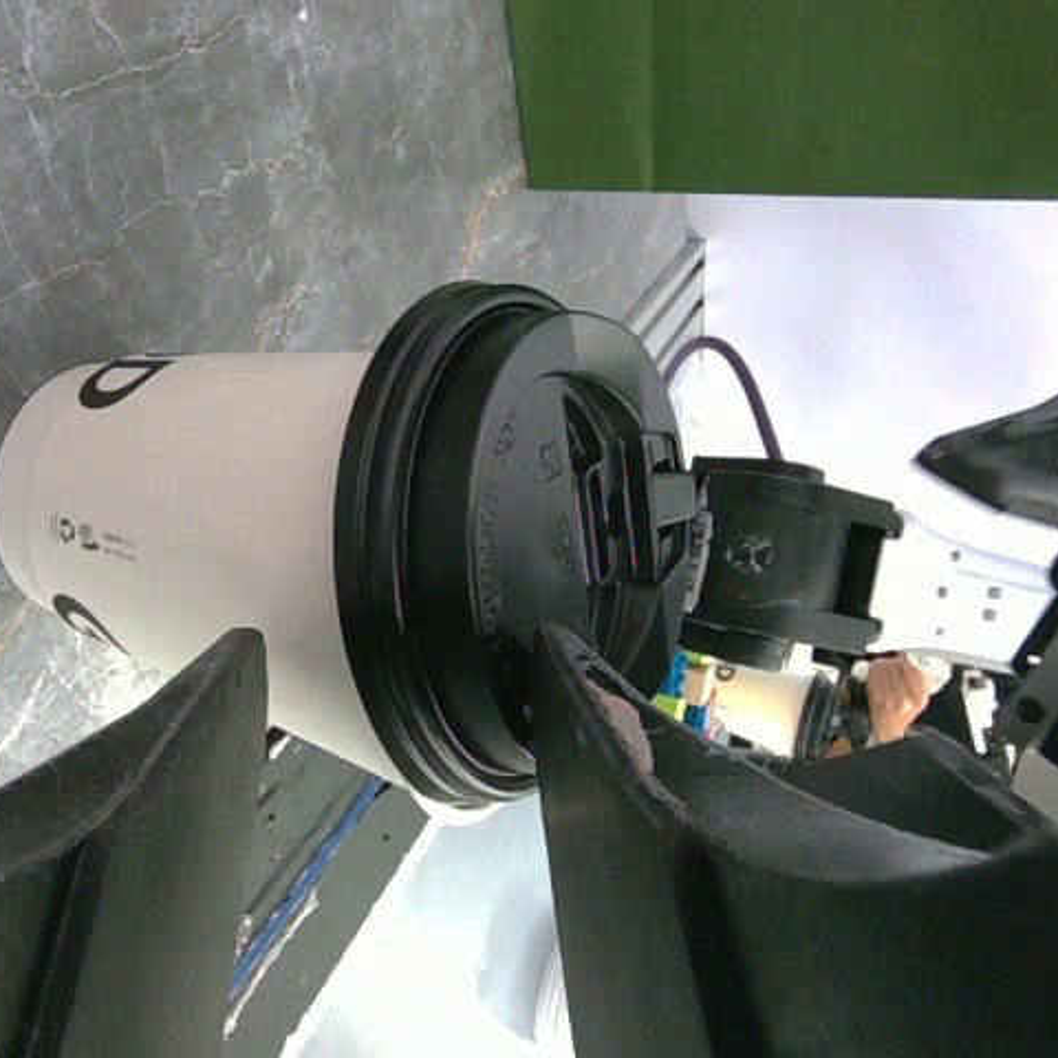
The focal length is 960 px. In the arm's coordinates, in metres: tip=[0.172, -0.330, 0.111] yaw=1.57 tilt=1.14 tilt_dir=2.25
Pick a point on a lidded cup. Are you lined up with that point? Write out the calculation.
Lidded cup: pixel (186, 519)
Going straight down, the gripper lands at: (169, 600)
Offset right in the picture ≈ -0.004 m
Offset up in the picture ≈ 0.017 m
Picture right, in the arm's axes = (cos(yaw), sin(yaw)) = (cos(1.57), sin(1.57)) = (0.001, 1.000)
Picture up, in the arm's axes = (-sin(yaw), cos(yaw)) = (-1.000, 0.001)
Move = offset right × picture right + offset up × picture up = -0.004 × (0.001, 1.000) + 0.017 × (-1.000, 0.001) = (-0.017, -0.004) m
Goal = tip + move = (0.172, -0.330) + (-0.017, -0.004) = (0.155, -0.334) m
Distance to move = √((-0.017)² + (-0.004)²) = 0.017 m
Lined up (within 0.02 m)? 0.017 < 0.02, so yes
